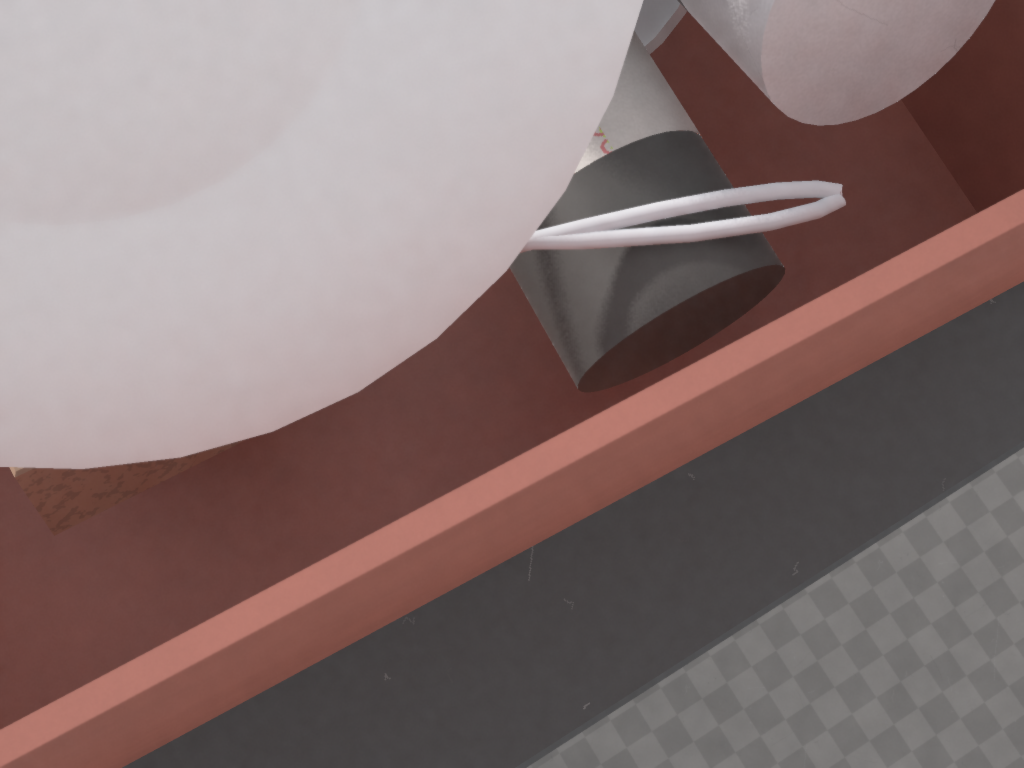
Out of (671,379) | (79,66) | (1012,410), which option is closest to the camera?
(671,379)

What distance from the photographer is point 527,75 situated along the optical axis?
0.204m

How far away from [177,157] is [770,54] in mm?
123

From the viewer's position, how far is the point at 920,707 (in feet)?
3.645

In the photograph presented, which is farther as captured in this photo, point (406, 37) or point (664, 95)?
point (664, 95)

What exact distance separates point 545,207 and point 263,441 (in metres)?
0.151

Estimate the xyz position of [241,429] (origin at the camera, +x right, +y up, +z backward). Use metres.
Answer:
(-0.059, -0.010, -0.225)

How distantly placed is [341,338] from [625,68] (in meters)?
0.098

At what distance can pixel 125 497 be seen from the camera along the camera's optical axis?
26.5 cm

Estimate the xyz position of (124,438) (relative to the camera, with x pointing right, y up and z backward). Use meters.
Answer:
(-0.084, -0.012, -0.224)

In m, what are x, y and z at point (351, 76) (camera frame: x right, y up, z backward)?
(-0.032, 0.062, -0.207)

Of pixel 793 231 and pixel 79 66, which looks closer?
pixel 79 66

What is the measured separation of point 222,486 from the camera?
12.67 inches

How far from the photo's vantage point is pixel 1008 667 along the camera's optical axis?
3.674 feet

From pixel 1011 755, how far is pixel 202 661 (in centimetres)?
116.8

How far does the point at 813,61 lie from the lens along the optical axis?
8.48 inches

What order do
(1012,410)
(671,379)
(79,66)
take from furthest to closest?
(1012,410) > (79,66) > (671,379)

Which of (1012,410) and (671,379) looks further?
(1012,410)

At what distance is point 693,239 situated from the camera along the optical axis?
0.769 ft

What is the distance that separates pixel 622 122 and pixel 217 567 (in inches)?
7.13

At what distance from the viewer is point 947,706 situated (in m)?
1.111

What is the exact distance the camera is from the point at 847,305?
0.525 ft

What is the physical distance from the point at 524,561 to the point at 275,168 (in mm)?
155
